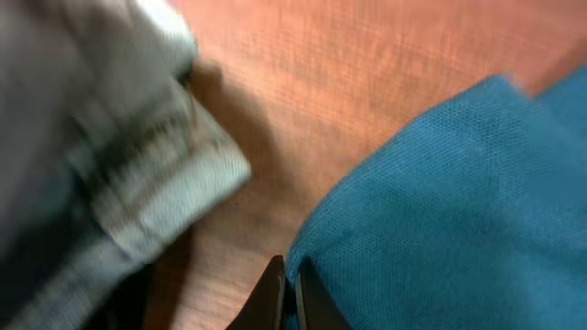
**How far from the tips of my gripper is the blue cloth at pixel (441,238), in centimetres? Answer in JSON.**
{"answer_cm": 6.5}

